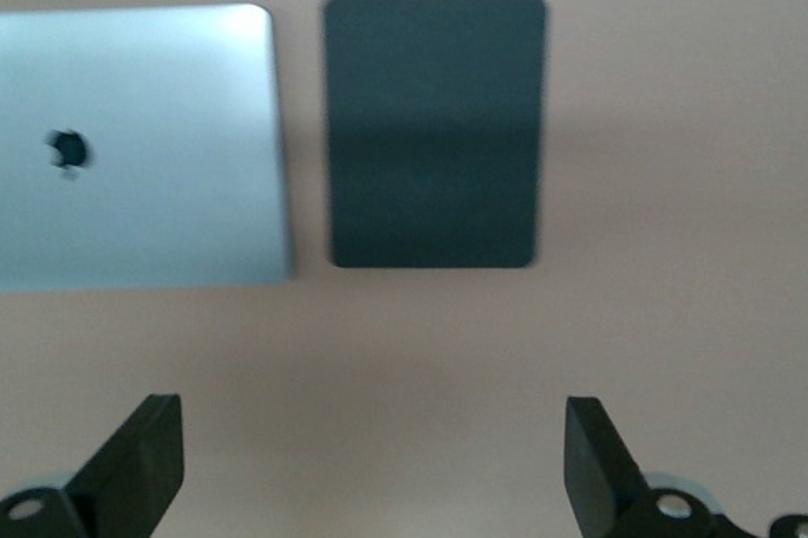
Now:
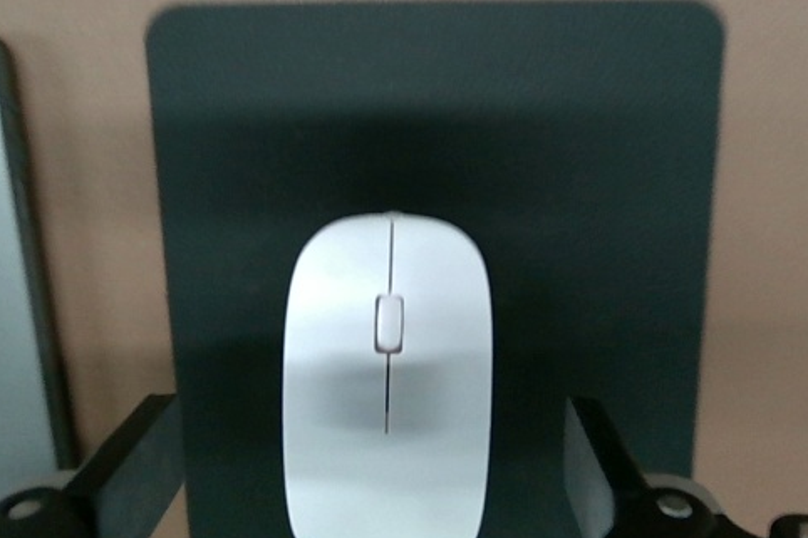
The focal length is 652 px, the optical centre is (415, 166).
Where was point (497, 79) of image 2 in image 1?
[453, 17]
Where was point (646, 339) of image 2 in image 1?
[514, 127]
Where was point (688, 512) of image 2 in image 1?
on the gripper
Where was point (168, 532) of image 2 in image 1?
[314, 207]
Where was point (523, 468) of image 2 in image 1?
[463, 183]
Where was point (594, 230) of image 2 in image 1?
[492, 79]
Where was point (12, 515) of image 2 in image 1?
on the gripper
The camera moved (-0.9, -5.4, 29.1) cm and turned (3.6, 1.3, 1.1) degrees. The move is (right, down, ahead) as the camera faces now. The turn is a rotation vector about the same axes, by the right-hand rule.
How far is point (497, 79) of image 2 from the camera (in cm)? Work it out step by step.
Match in image 1: (453, 17)
Lens distortion: small
With the camera's turn undone = (453, 17) rotated by (-3.6, -1.3, -1.1) degrees = (435, 59)
Disparity in x = 435 − 497 = -62 px
Pixels from centre = 435 − 415 = 20 px
Depth = (focal length × move right − pixels from centre × move ahead) ÷ disparity = (652 × (-0.9) − 20 × 29.1) ÷ (-62) = (-586.8 − 582) ÷ (-62) = -1168.8 ÷ (-62) = 18.9 cm
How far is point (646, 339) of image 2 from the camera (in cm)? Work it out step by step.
Match in image 1: (514, 127)
Lens distortion: small
With the camera's turn undone = (514, 127) rotated by (-3.6, -1.3, -1.1) degrees = (498, 166)
Disparity in y = 166 − 339 = -173 px
Pixels from centre = 166 − 166 = 0 px
Depth = (focal length × move down − pixels from centre × move ahead) ÷ disparity = (652 × (-5.4) − 0 × 29.1) ÷ (-173) = (-3520.8 − 0) ÷ (-173) = -3520.8 ÷ (-173) = 20.4 cm
